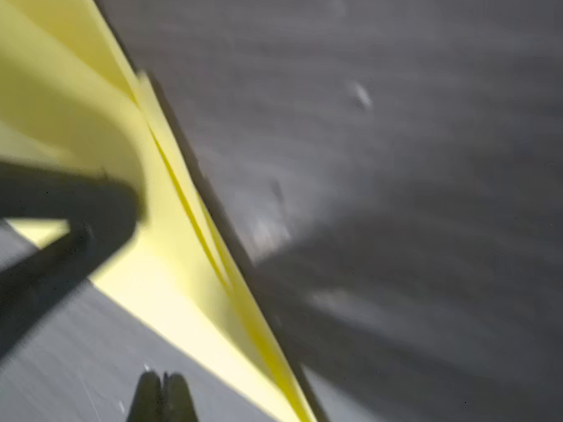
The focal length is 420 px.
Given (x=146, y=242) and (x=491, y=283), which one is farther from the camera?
(x=146, y=242)

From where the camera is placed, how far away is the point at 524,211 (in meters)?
0.08

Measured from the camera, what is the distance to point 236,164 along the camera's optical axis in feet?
0.32

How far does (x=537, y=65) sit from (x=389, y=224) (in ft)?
0.11

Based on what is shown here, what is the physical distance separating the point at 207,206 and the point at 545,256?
0.209 ft

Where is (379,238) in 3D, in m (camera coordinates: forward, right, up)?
(0.090, 0.017, -0.004)

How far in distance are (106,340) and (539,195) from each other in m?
0.13

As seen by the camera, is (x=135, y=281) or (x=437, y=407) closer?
(x=437, y=407)

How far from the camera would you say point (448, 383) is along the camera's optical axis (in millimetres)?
95

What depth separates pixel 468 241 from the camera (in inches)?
3.30

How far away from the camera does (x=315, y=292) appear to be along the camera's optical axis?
10.0 centimetres

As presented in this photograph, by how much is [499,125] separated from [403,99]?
0.01 meters

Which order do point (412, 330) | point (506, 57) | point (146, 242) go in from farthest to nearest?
point (146, 242)
point (412, 330)
point (506, 57)

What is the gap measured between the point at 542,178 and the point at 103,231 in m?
0.09

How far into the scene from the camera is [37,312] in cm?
9.7

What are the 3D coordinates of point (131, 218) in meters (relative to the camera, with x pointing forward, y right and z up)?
(0.110, -0.042, -0.002)

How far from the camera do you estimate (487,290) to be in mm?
86

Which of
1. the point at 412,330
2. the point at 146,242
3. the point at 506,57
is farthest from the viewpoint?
the point at 146,242

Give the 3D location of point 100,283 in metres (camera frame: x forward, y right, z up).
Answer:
(0.134, -0.061, -0.023)

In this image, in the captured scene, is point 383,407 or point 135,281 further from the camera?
point 135,281

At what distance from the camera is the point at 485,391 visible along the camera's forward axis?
9.2 centimetres

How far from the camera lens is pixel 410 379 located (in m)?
0.10

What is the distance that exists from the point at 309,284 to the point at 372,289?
0.01m
